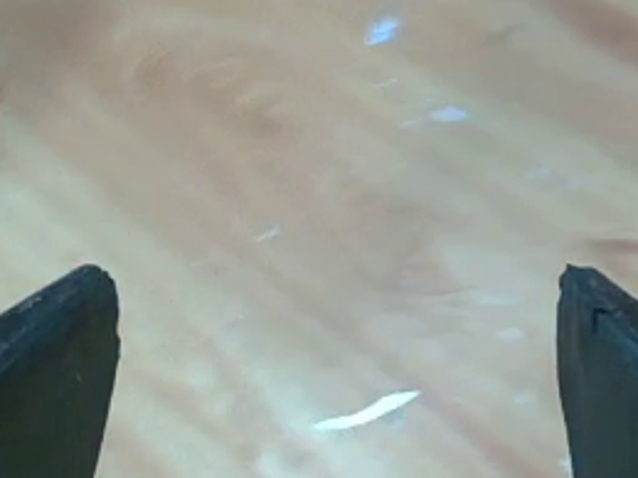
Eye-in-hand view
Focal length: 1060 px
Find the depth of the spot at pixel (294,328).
15.0 inches.

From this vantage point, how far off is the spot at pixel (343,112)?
15.2 inches.

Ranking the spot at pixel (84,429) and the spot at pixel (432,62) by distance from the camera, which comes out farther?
The spot at pixel (432,62).

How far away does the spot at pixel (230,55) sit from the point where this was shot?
16.0 inches.

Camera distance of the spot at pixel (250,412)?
15.1 inches.

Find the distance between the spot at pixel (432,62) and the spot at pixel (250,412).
5.5 inches.

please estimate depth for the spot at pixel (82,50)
16.9 inches.

